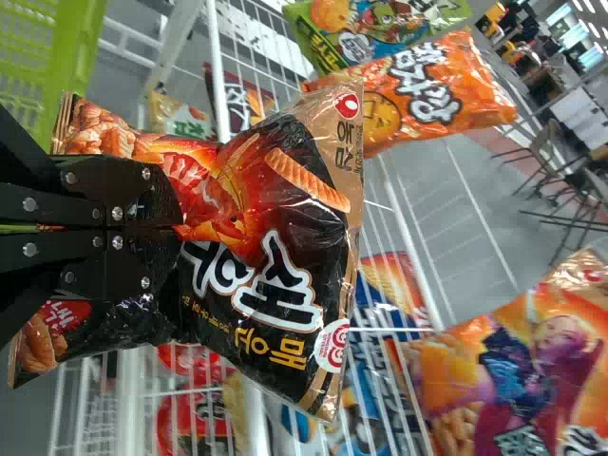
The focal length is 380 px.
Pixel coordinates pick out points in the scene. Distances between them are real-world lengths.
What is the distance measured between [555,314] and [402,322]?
0.155 metres

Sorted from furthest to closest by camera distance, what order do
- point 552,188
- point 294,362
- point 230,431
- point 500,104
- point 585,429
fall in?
1. point 552,188
2. point 230,431
3. point 500,104
4. point 585,429
5. point 294,362

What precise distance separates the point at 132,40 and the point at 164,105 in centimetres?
144.7

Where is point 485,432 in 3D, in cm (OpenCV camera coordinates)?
(14.3, 16.7, 29.8)

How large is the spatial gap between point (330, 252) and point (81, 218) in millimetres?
93

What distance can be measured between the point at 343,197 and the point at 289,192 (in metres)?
0.024

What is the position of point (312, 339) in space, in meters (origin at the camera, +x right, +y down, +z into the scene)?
(0.002, 0.049, 0.160)

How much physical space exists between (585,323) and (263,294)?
10.65 inches

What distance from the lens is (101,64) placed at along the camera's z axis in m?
1.603

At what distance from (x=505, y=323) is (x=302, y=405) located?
24.0 cm

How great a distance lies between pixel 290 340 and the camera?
160mm

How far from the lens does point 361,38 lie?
0.518 m

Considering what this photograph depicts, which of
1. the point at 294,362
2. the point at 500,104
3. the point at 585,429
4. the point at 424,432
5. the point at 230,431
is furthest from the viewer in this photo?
the point at 230,431

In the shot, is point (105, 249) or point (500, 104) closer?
point (105, 249)

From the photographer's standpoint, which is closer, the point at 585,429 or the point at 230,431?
the point at 585,429

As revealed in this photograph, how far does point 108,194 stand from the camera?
0.438 ft

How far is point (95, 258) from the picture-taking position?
0.128m

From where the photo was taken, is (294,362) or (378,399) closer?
(294,362)

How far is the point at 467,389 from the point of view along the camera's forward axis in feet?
1.034

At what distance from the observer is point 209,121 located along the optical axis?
672mm

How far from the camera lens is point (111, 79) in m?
1.603

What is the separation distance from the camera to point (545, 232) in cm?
400.4

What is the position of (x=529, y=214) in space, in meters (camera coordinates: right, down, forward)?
(2.386, -0.125, 4.008)
